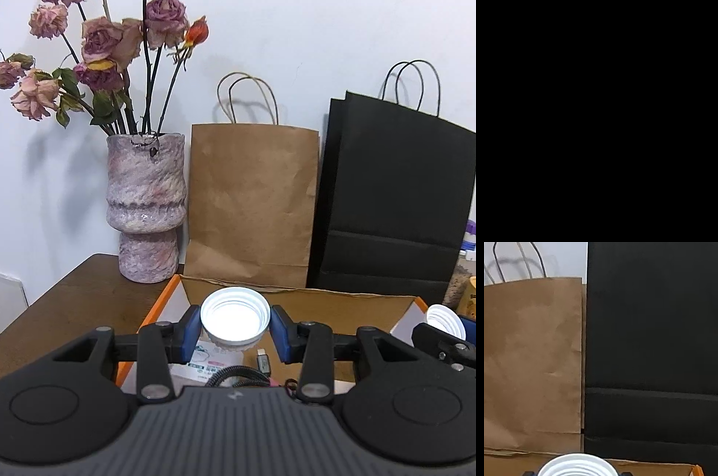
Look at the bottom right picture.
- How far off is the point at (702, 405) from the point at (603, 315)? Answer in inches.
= 6.3
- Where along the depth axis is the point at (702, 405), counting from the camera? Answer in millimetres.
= 371
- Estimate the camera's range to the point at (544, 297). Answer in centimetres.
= 44.2
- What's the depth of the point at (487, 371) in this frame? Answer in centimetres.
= 47.1
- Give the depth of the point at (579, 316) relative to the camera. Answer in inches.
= 17.5
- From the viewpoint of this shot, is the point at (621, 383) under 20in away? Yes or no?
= yes
